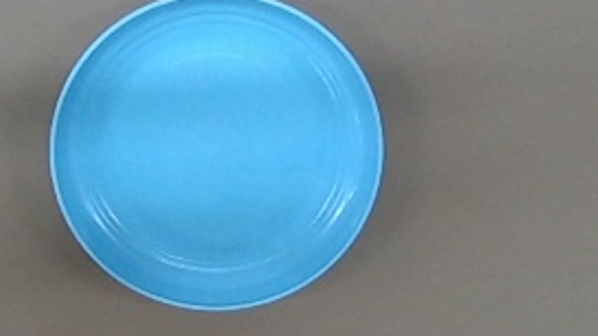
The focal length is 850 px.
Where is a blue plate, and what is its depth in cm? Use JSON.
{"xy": [219, 121], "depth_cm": 51.8}
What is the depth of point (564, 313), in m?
0.556
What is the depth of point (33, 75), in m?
0.515
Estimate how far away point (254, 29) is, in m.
0.502
